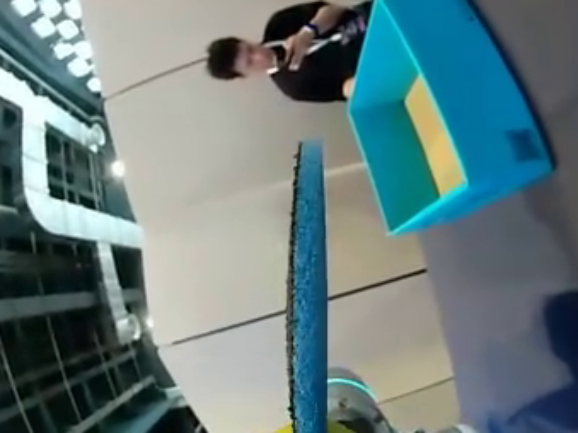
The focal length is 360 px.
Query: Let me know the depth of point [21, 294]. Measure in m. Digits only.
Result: 4.1
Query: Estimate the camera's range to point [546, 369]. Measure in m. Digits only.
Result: 0.4
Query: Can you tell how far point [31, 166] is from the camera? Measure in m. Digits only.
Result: 4.2
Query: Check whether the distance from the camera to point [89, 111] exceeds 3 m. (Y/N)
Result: Y
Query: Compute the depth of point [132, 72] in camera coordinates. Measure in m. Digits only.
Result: 1.8
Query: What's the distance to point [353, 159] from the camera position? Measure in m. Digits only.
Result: 2.0
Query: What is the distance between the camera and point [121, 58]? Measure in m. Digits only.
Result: 1.7
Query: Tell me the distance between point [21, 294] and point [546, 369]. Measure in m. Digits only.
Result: 5.8
